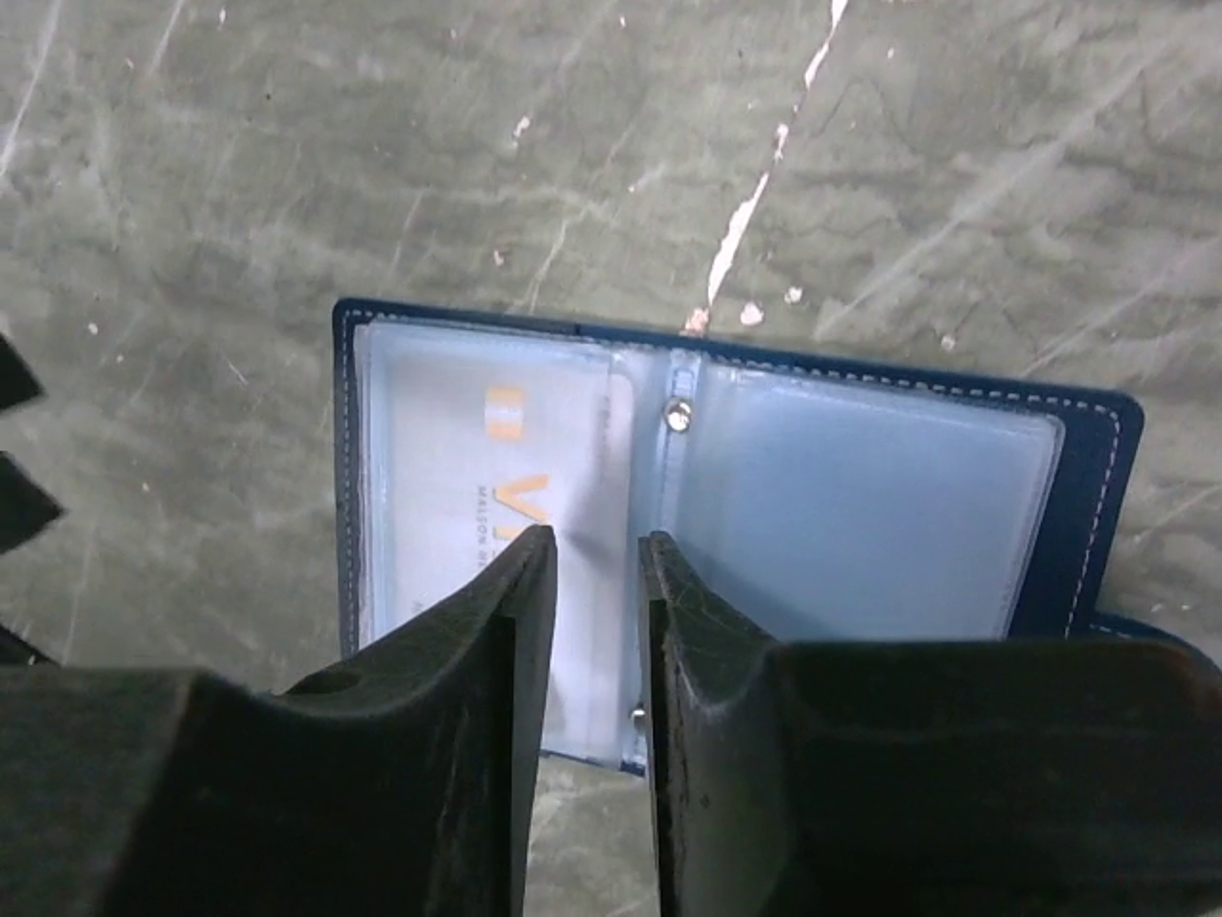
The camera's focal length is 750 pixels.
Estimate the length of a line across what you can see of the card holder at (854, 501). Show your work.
Physical span ~ 16.5 cm
Edge pixels: (338, 510), (1091, 609)
Apparent span = sqrt((1091 - 338)**2 + (609 - 510)**2) = 759 px
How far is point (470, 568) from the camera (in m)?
0.177
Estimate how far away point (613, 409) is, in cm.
15.5
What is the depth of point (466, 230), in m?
0.158
